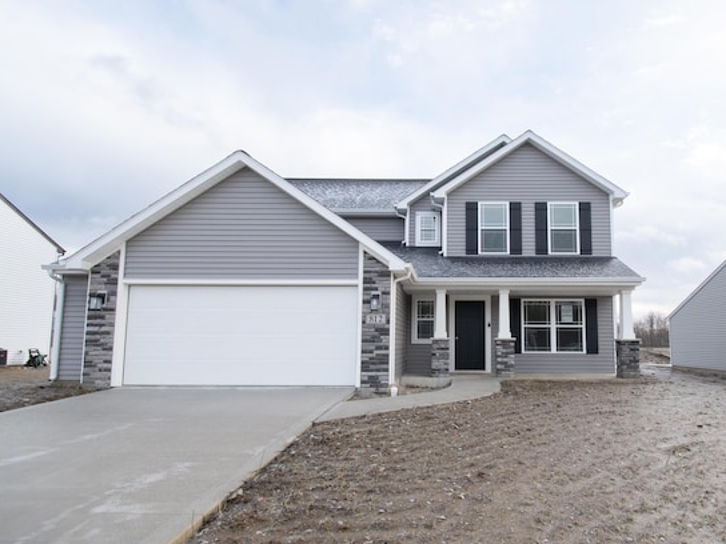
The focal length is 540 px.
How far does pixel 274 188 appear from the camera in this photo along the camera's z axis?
37.6 ft

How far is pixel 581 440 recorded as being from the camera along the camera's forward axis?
21.5 feet

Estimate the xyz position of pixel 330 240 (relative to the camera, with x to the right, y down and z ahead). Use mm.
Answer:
(-680, -658, 11272)

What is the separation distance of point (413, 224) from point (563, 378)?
20.3 feet

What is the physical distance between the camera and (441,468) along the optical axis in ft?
17.3

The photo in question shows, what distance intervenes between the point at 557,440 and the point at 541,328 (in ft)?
28.1

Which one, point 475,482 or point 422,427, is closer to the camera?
point 475,482

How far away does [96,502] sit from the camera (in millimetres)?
4292

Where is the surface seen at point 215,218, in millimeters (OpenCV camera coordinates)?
(-3137, -1154, 11543)

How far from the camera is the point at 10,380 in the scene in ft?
49.2

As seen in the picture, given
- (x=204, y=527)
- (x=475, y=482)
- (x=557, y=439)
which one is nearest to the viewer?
(x=204, y=527)

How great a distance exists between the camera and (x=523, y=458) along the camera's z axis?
18.7ft

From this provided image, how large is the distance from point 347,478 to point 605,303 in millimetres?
11817

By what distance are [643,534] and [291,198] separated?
911 centimetres

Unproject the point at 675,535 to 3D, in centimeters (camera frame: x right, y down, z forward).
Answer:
(221, 186, 374)

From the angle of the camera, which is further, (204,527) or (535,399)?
(535,399)

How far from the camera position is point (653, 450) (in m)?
6.16

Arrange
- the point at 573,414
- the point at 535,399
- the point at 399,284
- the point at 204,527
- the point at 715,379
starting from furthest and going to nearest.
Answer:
the point at 715,379
the point at 399,284
the point at 535,399
the point at 573,414
the point at 204,527

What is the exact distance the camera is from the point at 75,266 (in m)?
11.2

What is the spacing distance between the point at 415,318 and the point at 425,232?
2920 mm

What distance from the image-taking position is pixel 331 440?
6372 mm

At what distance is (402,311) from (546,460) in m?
8.11

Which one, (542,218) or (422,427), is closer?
(422,427)
